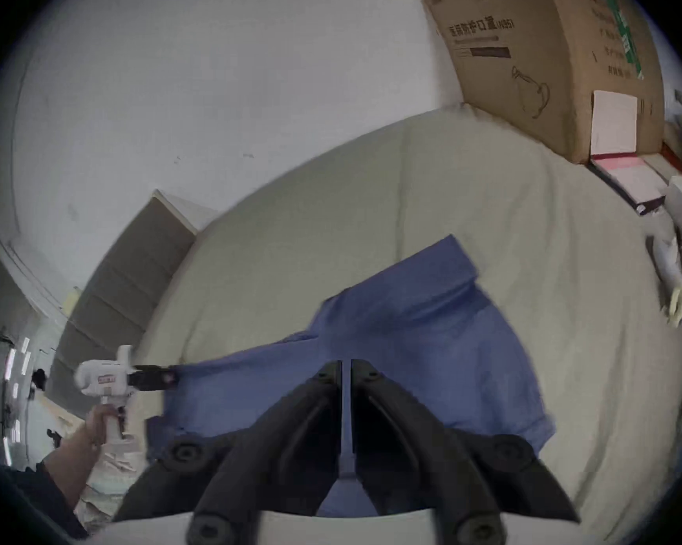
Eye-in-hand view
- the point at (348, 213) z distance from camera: 45 cm
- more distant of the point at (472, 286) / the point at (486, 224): The point at (486, 224)
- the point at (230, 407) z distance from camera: 28 cm
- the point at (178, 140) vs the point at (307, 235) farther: The point at (178, 140)
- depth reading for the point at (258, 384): 28 cm
